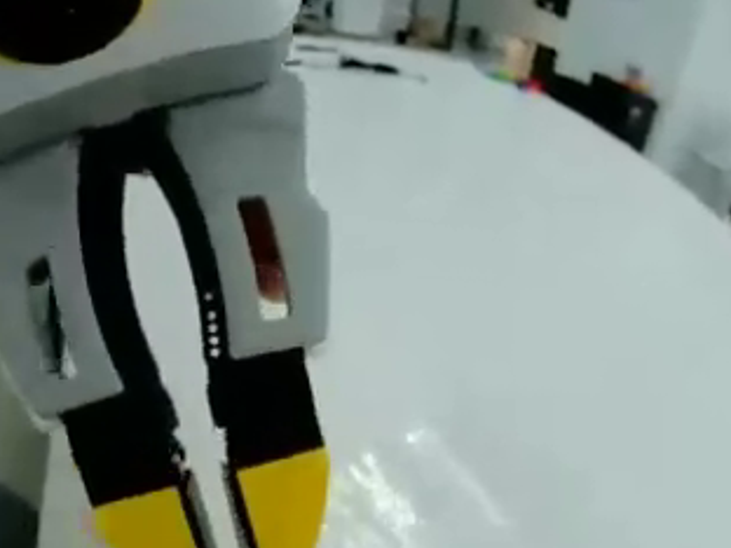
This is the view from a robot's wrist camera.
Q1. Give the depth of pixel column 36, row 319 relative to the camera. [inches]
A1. 3.4 inches

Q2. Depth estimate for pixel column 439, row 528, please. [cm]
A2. 21.1 centimetres

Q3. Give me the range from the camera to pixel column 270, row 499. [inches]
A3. 4.0 inches

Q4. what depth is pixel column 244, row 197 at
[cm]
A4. 9.5 centimetres

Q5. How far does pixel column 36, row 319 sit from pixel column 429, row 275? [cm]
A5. 32.5 centimetres

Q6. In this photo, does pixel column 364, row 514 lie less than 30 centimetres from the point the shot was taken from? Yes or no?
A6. yes

